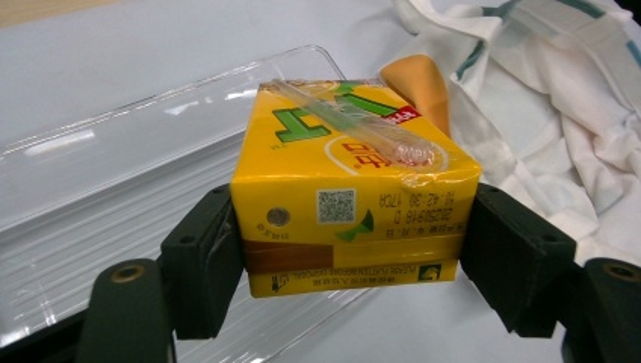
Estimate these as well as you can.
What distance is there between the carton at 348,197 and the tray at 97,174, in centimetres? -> approx 23 cm
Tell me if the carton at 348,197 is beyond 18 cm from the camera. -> no
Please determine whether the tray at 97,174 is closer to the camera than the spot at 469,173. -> no
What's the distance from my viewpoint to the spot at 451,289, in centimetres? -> 27 cm, roughly.
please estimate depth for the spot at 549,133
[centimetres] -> Close to 36 cm.
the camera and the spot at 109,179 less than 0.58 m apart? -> yes
